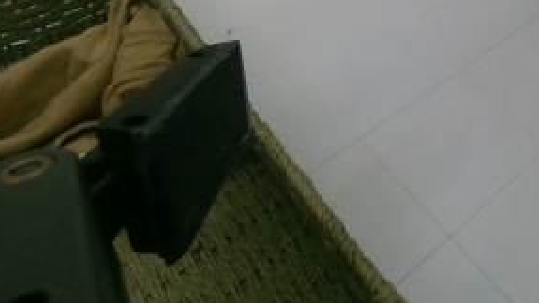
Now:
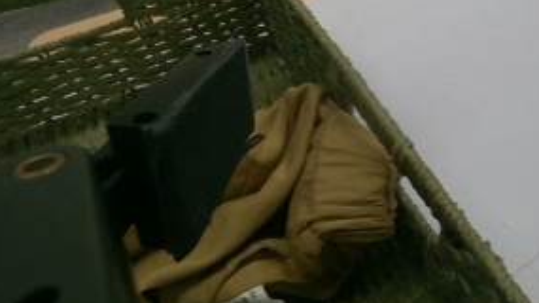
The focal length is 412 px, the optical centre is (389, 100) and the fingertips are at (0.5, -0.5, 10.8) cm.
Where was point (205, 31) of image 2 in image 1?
out of view
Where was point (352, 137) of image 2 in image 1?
[153, 22]
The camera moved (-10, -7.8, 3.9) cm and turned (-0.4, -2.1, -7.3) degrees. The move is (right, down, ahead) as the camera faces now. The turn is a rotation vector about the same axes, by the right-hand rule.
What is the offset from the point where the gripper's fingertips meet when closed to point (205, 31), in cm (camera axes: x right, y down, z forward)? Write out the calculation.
Same point in image 1: out of view, so can't triangulate
Depth by eye ~ 30.9 cm
Right of the camera = (x - centre x) * depth / focal length = (205 - 389) * 30.9 / 412 = -13.8 cm
Down from the camera = (y - centre y) * depth / focal length = (31 - 100) * 30.9 / 412 = -5.2 cm
Offset = (right, down, depth) - fingertips = (-13.8, -5.2, 30.9) - (0.5, -0.5, 10.8) = (-14.3, -4.7, 20.1) cm
Between the fingers? no
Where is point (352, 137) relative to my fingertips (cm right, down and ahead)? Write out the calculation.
Same point in image 1: (153, 22)
Lens distortion: small
With the camera's turn undone = (153, 22) rotated by (0.4, 2.1, 7.3) degrees = (184, -7)
Shift in x = 184 - 352 = -168 px
Pixels from centre = 184 - 389 = -205 px
Depth = (focal length * move right - pixels from centre * move ahead) / shift = (412 * (-10) - (-205) * 3.9) / (-168) = (-4120 - (-799.5)) / (-168) = -3320.5 / (-168) = 19.8 cm
Right of the camera = (x - centre x) * depth / focal length = (352 - 389) * 19.8 / 412 = -1.8 cm
Down from the camera = (y - centre y) * depth / focal length = (137 - 100) * 19.8 / 412 = 1.8 cm
Offset = (right, down, depth) - fingertips = (-1.8, 1.8, 19.8) - (0.5, -0.5, 10.8) = (-2.3, 2.3, 9.0) cm
Between the fingers? no
